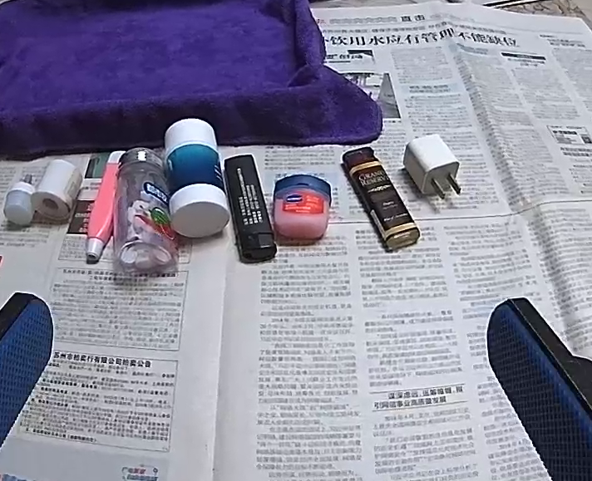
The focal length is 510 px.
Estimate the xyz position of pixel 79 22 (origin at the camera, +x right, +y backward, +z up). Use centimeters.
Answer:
(-22.8, -46.6, 22.3)

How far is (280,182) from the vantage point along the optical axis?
1.055 ft

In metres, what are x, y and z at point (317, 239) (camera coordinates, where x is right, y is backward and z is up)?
(0.013, -0.317, 0.000)

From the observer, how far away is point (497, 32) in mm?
450

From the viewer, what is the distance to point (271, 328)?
0.925 feet

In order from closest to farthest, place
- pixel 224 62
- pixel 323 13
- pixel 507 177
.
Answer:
pixel 507 177 < pixel 224 62 < pixel 323 13

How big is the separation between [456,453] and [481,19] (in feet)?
1.35

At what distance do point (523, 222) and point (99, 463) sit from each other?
29.2cm

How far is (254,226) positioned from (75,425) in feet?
0.52

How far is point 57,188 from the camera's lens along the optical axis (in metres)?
0.31

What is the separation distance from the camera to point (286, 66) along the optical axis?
41.3cm

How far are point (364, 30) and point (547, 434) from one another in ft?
1.45

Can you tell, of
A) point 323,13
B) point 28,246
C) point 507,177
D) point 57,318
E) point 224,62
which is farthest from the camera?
point 323,13

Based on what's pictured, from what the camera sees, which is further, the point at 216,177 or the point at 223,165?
the point at 223,165

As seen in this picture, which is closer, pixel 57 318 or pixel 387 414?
pixel 387 414

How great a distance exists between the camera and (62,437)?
0.24 m

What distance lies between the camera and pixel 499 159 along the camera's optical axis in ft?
1.15

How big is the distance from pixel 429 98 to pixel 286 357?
0.798 ft

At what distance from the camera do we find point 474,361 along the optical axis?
267 mm

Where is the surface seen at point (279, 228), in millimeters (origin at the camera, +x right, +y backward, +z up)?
(-10, -309, 7)

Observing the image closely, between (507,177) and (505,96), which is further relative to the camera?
(505,96)

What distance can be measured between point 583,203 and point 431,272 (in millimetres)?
127

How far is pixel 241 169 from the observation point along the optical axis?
0.34 metres
